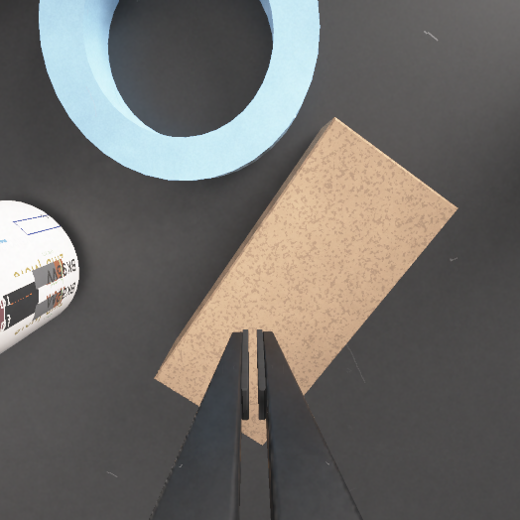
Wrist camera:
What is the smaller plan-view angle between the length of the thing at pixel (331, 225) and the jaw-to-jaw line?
around 55°
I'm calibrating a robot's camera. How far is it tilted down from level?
around 77°
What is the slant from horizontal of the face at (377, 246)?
around 0°
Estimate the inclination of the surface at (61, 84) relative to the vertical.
around 90°
